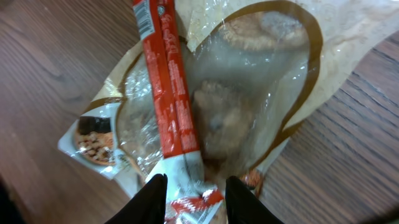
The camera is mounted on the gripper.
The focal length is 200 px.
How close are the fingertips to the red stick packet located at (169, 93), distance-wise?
5.6 cm

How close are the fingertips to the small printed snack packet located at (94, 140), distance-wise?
9.8 cm

